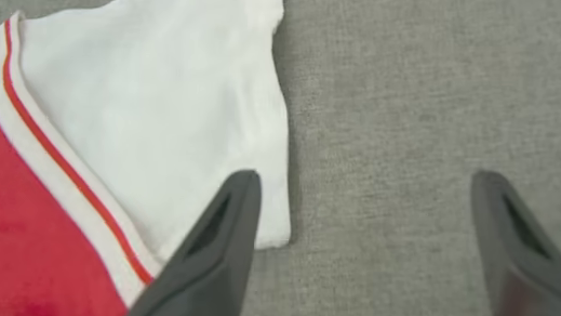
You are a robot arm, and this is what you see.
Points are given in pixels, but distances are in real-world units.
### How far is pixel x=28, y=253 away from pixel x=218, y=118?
Just about 8.3 cm.

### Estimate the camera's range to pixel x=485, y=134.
Looks like 17.9 cm.

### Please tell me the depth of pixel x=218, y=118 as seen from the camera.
About 20.9 cm from the camera.

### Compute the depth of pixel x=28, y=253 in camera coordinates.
20.2 cm from the camera.

